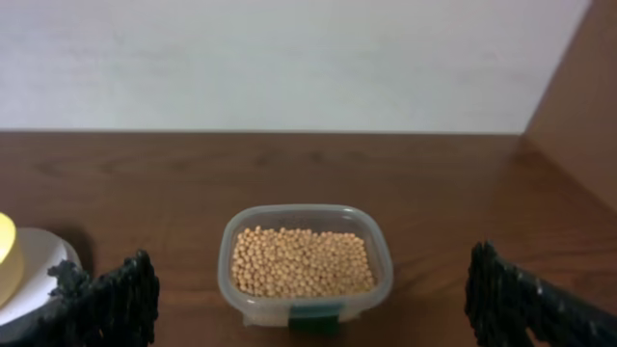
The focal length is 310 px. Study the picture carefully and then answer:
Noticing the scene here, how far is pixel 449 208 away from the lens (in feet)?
1.504

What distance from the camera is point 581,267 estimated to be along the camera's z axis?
0.384m

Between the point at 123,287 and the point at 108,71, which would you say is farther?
the point at 108,71

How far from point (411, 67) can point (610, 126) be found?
12.80 inches

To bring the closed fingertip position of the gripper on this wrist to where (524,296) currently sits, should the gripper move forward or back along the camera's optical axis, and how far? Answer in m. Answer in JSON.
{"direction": "back", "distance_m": 0.023}

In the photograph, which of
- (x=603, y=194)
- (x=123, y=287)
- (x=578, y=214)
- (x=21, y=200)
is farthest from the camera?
(x=603, y=194)

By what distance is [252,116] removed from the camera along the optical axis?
0.576 metres

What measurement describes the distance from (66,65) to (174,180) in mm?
254

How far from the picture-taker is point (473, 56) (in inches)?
22.00

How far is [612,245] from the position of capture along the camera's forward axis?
0.417 m

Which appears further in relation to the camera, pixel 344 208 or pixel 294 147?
pixel 294 147

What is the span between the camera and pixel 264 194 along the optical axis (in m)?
0.461

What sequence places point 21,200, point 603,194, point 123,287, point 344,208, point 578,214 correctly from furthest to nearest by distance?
point 603,194 → point 578,214 → point 21,200 → point 344,208 → point 123,287

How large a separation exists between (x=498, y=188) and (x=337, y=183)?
263mm

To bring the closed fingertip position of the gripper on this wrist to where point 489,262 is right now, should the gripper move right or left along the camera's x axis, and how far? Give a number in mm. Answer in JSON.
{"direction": "right", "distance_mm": 51}

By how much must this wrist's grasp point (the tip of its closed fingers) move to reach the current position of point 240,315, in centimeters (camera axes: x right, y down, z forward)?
(-6.5, 11.0, 21.9)

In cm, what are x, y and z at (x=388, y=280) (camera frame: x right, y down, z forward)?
(7.3, 9.5, 27.2)

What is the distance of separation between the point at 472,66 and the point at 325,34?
0.284 m

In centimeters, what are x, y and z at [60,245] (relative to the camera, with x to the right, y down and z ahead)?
(-25.6, 7.7, 32.3)

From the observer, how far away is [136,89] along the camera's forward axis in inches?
20.53

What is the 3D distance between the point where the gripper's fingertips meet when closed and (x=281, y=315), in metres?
0.180

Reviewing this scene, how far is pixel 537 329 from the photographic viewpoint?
70mm

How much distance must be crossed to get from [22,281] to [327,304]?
28.0cm

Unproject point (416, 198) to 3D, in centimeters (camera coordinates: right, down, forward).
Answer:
(16.9, 4.0, 47.4)

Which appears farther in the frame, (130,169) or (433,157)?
(433,157)

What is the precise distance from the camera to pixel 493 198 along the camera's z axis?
0.485 m

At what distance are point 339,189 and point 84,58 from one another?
44.8cm
